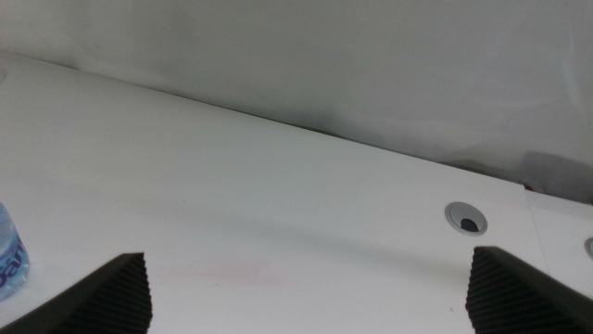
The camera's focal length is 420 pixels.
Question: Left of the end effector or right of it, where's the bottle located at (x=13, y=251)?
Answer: Left

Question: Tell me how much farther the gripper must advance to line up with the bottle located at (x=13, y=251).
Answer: 8.3 inches

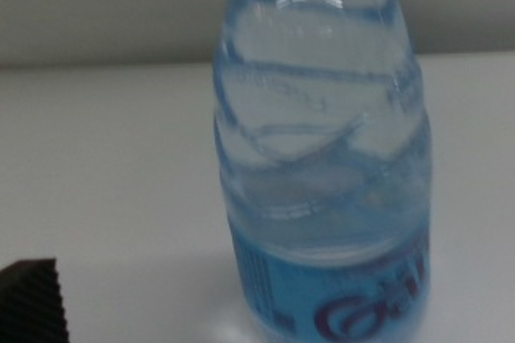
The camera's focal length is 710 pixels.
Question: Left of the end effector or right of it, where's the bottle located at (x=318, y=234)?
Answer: Left

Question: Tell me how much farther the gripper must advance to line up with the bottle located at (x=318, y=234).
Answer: 3.0 inches

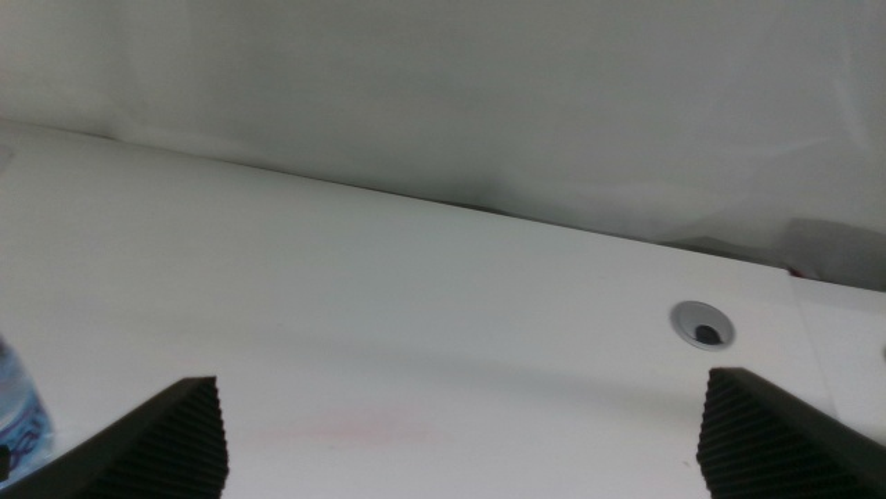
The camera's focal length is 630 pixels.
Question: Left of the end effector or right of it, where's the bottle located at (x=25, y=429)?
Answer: Left

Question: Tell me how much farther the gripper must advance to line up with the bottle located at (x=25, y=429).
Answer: 7.9 inches

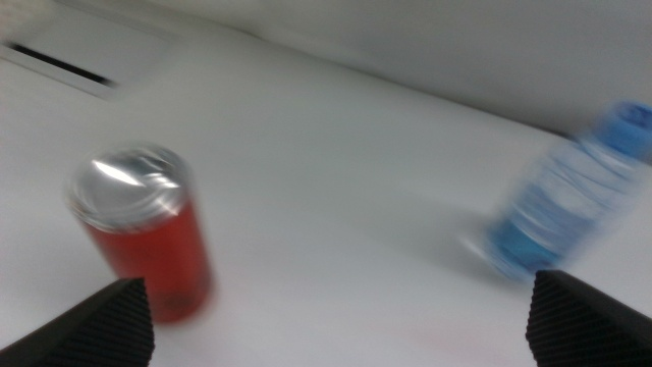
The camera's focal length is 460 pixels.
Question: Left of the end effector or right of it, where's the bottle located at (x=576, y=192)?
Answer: Right

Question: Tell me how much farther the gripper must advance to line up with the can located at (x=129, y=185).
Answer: 5.1 inches

